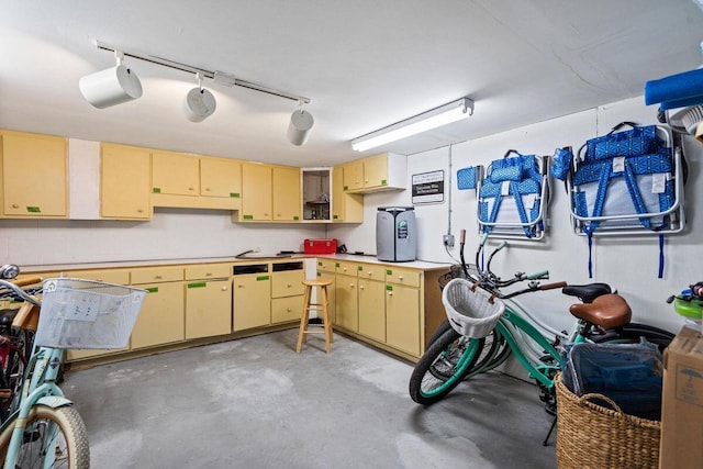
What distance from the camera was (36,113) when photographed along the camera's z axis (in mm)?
2676

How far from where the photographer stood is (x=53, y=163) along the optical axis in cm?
326

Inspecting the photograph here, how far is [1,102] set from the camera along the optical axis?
245 centimetres

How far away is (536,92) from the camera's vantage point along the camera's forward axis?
88.3 inches

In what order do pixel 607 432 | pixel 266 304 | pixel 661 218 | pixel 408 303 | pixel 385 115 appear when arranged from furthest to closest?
pixel 266 304
pixel 408 303
pixel 385 115
pixel 661 218
pixel 607 432

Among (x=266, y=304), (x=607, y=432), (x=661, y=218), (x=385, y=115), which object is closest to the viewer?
(x=607, y=432)

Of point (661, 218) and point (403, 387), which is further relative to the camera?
point (403, 387)

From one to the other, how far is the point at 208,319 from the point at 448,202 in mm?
3035

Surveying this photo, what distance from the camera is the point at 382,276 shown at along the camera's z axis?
11.8ft

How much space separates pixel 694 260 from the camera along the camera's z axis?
204cm

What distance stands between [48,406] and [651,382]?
8.14 ft

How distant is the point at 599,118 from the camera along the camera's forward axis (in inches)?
96.3

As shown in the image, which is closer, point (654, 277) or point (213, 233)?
point (654, 277)

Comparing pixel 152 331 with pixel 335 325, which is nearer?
pixel 152 331

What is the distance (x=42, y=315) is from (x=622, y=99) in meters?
3.54

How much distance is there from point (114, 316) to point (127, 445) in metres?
1.18

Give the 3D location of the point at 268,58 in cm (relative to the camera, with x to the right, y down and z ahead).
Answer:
(-47, -99, 186)

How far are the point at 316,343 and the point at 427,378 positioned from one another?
1632 millimetres

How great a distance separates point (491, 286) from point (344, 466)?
1.42 metres

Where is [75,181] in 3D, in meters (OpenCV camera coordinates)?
(-2.82, -0.54, 3.38)

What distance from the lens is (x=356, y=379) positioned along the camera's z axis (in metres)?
2.96

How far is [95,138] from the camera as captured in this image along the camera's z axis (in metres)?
3.40

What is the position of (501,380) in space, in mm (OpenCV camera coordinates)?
(1327, 1293, 2926)
